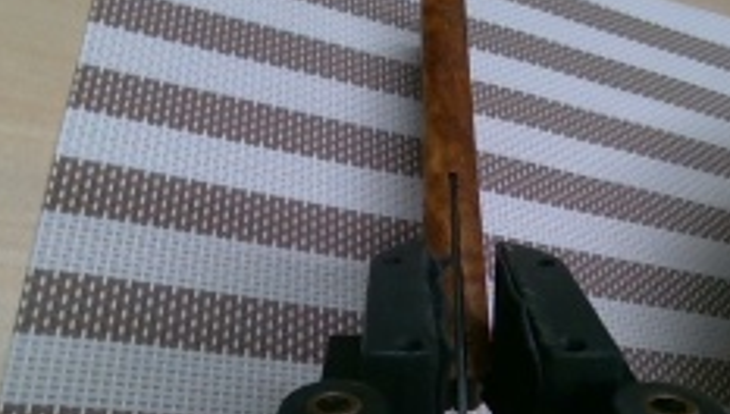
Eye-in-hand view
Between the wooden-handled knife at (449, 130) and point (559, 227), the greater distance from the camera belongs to point (559, 227).
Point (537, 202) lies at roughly 16.0cm from the camera.
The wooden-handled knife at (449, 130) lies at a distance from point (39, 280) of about 7.7cm.
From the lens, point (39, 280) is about 11.6cm away.
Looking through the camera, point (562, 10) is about 20.3cm away.
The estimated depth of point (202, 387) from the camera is 11.4cm.
